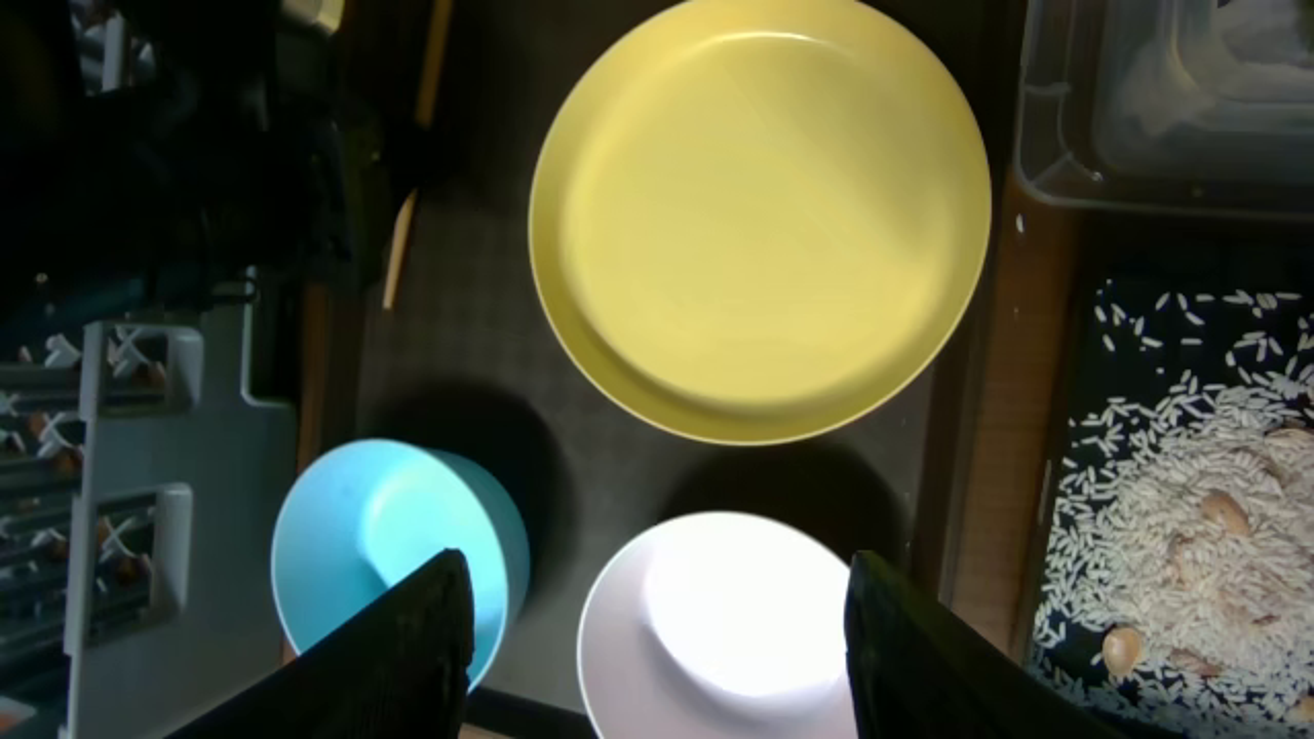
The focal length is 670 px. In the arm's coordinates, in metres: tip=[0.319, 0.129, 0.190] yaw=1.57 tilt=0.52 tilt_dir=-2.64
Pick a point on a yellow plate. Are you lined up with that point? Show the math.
Yellow plate: pixel (760, 202)
Going straight down, the gripper lands at: (776, 459)
Gap right in the picture ~ -0.006 m
Gap up in the picture ~ 0.109 m
Picture right, in the arm's axes = (cos(yaw), sin(yaw)) = (cos(1.57), sin(1.57)) = (0.001, 1.000)
Picture up, in the arm's axes = (-sin(yaw), cos(yaw)) = (-1.000, 0.001)
Move = gap right * picture right + gap up * picture up = -0.006 * (0.001, 1.000) + 0.109 * (-1.000, 0.001) = (-0.109, -0.006) m
Goal = tip + move = (0.319, 0.129) + (-0.109, -0.006) = (0.210, 0.123) m
Length of the move = sqrt((-0.109)**2 + (-0.006)**2) = 0.109 m
Lined up (within 0.02 m)? 0.109 >= 0.02, so no
